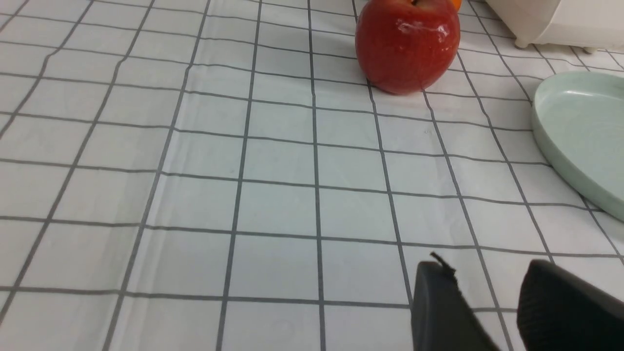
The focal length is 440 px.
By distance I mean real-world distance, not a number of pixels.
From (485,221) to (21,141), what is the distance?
0.267 meters

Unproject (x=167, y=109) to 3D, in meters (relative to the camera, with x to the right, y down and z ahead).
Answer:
(-0.093, -0.045, 0.279)

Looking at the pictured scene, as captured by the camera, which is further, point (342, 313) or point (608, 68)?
point (608, 68)

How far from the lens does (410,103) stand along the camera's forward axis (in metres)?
0.334

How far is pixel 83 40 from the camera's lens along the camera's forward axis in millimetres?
315

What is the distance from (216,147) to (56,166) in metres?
0.084

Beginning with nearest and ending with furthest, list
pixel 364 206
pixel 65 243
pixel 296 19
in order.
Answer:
pixel 65 243, pixel 364 206, pixel 296 19

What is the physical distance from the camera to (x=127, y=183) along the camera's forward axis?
23.4cm

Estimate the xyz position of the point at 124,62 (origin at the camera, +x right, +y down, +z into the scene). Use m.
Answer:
(-0.131, -0.082, 0.305)

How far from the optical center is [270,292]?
0.675 feet

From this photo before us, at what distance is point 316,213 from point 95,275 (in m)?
0.111

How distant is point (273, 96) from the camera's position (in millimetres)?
309

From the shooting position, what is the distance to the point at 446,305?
9.3cm

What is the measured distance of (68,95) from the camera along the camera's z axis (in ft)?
0.893

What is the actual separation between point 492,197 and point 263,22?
0.236m

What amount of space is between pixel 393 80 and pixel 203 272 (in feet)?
0.633

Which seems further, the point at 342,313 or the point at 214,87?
the point at 214,87

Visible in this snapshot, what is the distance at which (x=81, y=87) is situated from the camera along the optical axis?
11.03 inches

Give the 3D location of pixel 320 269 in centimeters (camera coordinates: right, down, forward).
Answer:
(0.3, 4.4, 21.9)

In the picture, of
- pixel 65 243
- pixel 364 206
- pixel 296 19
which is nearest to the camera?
pixel 65 243

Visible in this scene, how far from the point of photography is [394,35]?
298 mm

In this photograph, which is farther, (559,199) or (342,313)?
(559,199)

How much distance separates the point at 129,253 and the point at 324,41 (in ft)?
0.809
